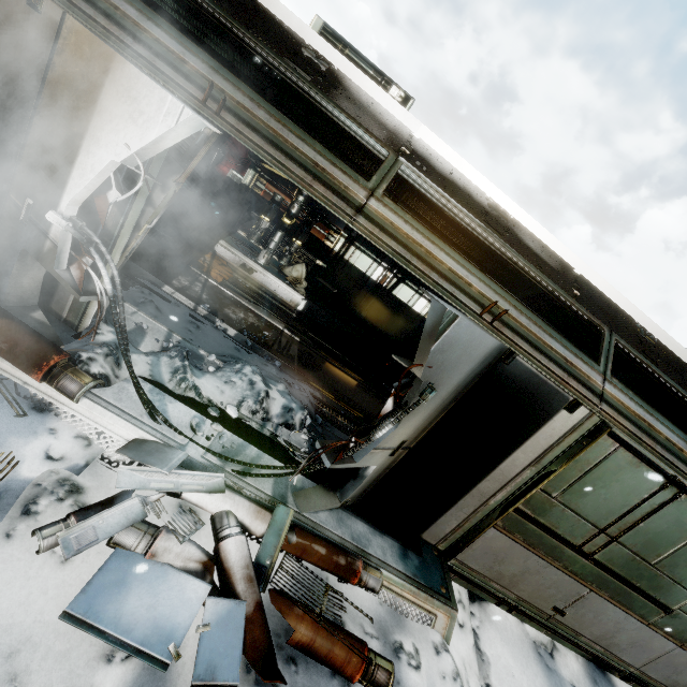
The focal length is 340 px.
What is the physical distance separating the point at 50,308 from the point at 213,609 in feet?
11.5

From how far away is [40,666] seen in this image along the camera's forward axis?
2129mm

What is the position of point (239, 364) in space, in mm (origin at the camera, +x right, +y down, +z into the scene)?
(-1509, 305, 5004)

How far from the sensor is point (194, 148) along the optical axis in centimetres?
334

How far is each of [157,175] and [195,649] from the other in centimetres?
416

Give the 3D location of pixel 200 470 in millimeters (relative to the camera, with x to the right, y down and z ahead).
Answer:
(-1454, 1291, 3486)

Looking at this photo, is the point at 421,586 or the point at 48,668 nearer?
the point at 48,668

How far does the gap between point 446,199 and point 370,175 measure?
4607 mm

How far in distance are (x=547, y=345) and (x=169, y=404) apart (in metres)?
4.41

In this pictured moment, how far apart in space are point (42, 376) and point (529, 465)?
17.2ft

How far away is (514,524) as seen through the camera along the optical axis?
14.2 ft

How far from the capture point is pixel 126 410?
3.46 meters

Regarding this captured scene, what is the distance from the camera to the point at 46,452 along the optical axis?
116 inches

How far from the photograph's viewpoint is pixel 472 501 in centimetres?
443

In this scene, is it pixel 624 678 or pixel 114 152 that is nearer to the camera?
pixel 114 152

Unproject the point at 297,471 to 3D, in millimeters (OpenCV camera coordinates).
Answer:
(-442, 1243, 3328)

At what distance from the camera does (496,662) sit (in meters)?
4.20

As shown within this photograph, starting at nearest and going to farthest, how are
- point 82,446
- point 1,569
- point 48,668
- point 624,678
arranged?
point 48,668, point 1,569, point 82,446, point 624,678

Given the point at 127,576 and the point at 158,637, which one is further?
the point at 127,576

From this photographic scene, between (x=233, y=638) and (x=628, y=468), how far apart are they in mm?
4386

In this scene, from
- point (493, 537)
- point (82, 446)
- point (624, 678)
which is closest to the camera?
point (82, 446)

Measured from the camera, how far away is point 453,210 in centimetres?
462

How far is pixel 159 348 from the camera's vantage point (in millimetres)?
4496
